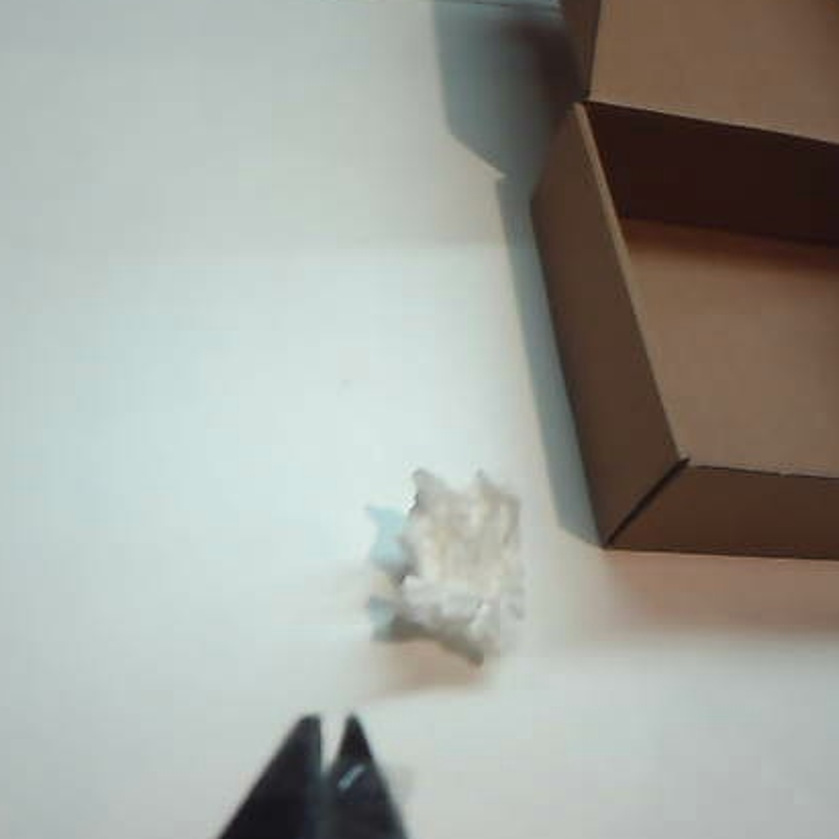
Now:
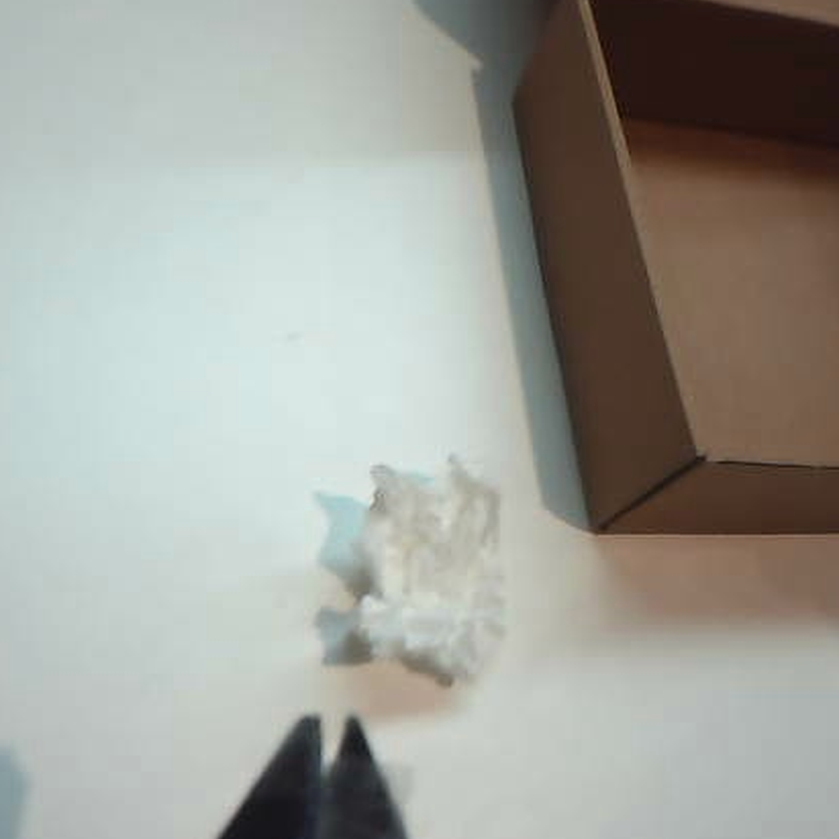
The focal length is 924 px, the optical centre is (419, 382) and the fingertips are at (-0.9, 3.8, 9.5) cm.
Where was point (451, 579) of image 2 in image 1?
[480, 571]
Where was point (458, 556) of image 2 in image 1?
[485, 553]
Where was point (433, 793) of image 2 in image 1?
[455, 763]
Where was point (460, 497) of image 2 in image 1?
[486, 505]
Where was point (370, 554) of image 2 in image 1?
[412, 545]
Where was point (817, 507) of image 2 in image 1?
[796, 522]
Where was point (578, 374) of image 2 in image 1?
[586, 415]
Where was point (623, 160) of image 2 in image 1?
[616, 235]
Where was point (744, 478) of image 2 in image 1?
[721, 481]
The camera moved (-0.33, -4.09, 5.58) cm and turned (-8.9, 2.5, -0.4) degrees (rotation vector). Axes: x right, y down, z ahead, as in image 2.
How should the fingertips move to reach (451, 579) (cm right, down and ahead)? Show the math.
Same point in image 1: (480, 571)
Lens distortion: small
Without the rotation = (480, 571) rotated by (8.9, -2.5, 0.4) degrees = (438, 425)
Shift in y = 425 − 579 = -154 px
Pixels from centre = 425 − 382 = 43 px
Depth = (focal length × move down − pixels from centre × move ahead) ÷ shift = (924 × (-4.09) − 43 × 5.58) ÷ (-154) = (-3779.16 − 239.94) ÷ (-154) = -4019.1 ÷ (-154) = 26.1 cm
Right of the camera = (x − centre x) × depth ÷ focal length = (451 − 419) × 26.1 ÷ 924 = 0.9 cm
Down from the camera = (y − centre y) × depth ÷ focal length = (579 − 382) × 26.1 ÷ 924 = 5.6 cm
Offset = (right, down, depth) − fingertips = (0.9, 5.6, 26.1) − (-0.9, 3.8, 9.5) = (1.8, 1.8, 16.6) cm
Between the fingers? no
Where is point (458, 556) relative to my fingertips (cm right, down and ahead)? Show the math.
Same point in image 1: (485, 553)
Lens distortion: small
Without the rotation = (485, 553) rotated by (8.9, -2.5, 0.4) degrees = (443, 408)
Shift in y = 408 − 556 = -148 px
Pixels from centre = 408 − 382 = 26 px
Depth = (focal length × move down − pixels from centre × move ahead) ÷ shift = (924 × (-4.09) − 26 × 5.58) ÷ (-148) = (-3779.16 − 145.08) ÷ (-148) = -3924.24 ÷ (-148) = 26.5 cm
Right of the camera = (x − centre x) × depth ÷ focal length = (458 − 419) × 26.5 ÷ 924 = 1.1 cm
Down from the camera = (y − centre y) × depth ÷ focal length = (556 − 382) × 26.5 ÷ 924 = 5.0 cm
Offset = (right, down, depth) − fingertips = (1.1, 5.0, 26.5) − (-0.9, 3.8, 9.5) = (2.0, 1.2, 17.0) cm
Between the fingers? no
